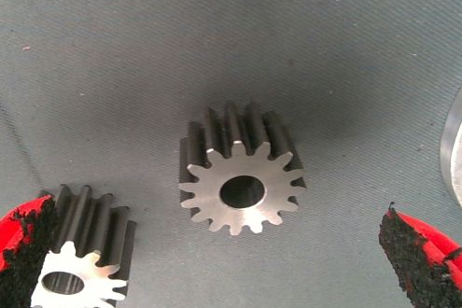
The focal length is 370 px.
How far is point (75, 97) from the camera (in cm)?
12.9
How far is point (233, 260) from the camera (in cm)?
18.6
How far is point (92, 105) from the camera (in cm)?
13.1
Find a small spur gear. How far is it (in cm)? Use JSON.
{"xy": [242, 173], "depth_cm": 11.8}
